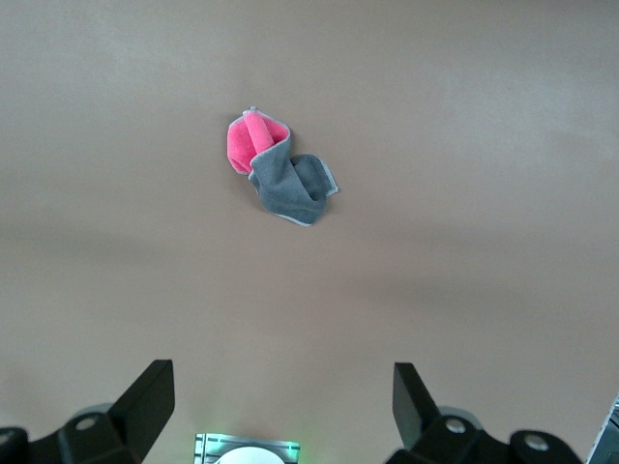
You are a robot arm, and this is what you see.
Find the distance between the surface at (57, 192) and the grey hem near (293, 217). [m] Reply in plain English.
Around 0.360 m.
Tell me which of the surface at (121, 328) and the surface at (52, 80) is more distant from the lens. Reply in plain English.
The surface at (121, 328) is the more distant one.
Let me know the depth of the grey hem near (293, 217). [m] Reply in plain English.
Maybe 0.578 m.
For this image, determine the depth of the surface at (152, 268). [m] Reply in plain English.
About 0.601 m.
